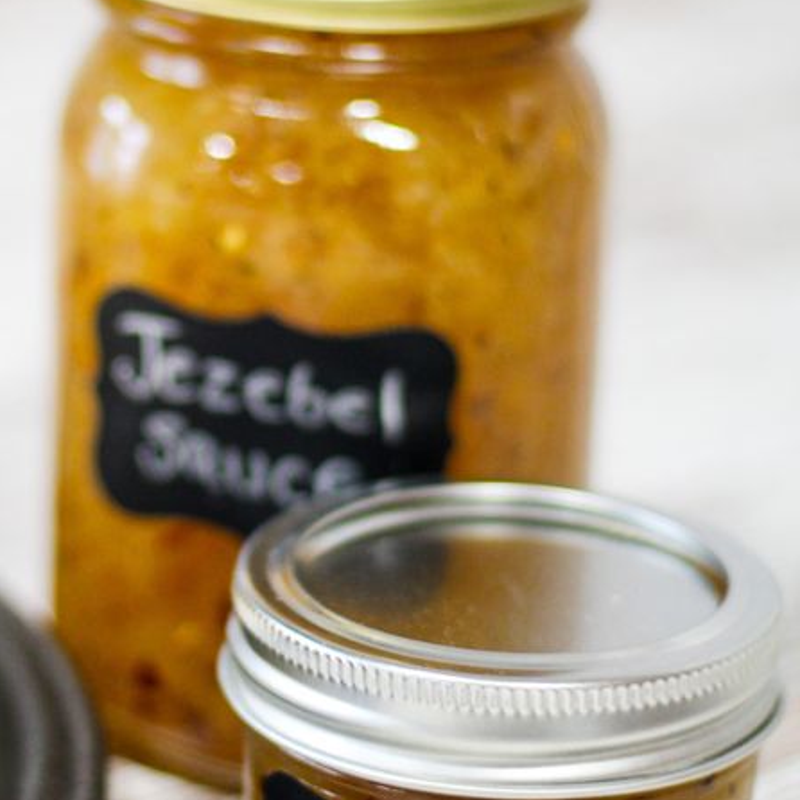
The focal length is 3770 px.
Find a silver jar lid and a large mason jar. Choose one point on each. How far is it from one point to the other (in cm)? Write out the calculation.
Silver jar lid: pixel (501, 643), depth ≈ 48.7 cm
Large mason jar: pixel (309, 216), depth ≈ 53.2 cm
Offset in the image plane ≈ 6.1 cm
Depth offset = 53.2 − 48.7 = 4.5 cm
Straight-line distance = √(offset in the image plane² + depth offset²) = √(6.1² + 4.5²) = 7.6 cm
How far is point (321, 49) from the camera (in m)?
0.530
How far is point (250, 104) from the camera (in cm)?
53.6
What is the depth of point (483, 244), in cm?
53.2
